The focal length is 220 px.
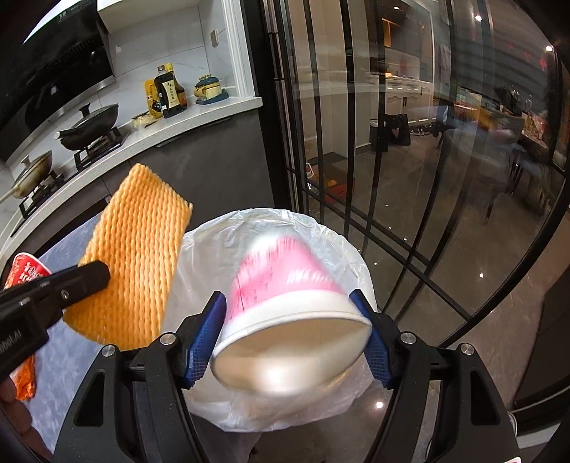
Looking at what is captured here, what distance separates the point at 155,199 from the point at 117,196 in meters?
0.031

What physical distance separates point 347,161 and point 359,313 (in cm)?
56.6

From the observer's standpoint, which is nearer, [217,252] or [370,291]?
[370,291]

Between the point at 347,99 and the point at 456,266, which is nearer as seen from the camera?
the point at 456,266

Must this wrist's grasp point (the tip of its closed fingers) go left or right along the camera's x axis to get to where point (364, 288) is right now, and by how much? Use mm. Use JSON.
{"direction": "right", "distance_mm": 75}

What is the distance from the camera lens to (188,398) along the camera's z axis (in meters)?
0.134

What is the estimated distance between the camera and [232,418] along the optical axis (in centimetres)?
12.5

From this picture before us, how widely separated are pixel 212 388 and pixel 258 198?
0.898m

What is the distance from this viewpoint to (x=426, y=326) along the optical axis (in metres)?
0.555

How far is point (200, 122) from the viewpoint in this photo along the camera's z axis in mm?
637

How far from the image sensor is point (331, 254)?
26.5 cm

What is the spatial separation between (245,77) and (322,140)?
42.0cm

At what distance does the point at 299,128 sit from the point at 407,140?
397 mm

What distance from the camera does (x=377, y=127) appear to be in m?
0.431

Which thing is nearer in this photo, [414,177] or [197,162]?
[414,177]

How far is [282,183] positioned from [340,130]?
49.5cm

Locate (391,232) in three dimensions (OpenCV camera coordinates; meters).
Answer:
(0.290, -0.021, 0.563)

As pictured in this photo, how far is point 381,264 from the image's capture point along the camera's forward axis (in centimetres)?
66.1

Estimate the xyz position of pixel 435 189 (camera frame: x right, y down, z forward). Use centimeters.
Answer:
(31.2, -10.6, 37.8)

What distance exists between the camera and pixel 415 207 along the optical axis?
1.471ft

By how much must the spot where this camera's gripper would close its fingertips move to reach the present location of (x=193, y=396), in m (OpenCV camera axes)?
(-0.077, 0.092, 0.006)

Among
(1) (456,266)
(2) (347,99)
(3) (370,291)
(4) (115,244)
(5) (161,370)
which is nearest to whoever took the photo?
(5) (161,370)

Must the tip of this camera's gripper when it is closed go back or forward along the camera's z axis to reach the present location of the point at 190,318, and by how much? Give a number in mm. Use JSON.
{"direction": "back", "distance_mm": 41}

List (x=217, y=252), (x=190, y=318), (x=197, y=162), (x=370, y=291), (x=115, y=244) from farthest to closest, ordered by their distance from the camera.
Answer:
(x=197, y=162) > (x=217, y=252) > (x=370, y=291) > (x=115, y=244) > (x=190, y=318)

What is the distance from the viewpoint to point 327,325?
83mm

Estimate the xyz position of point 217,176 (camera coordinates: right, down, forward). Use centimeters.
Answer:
(-26.7, -24.5, 80.8)

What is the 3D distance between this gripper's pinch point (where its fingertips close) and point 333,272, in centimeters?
15.5
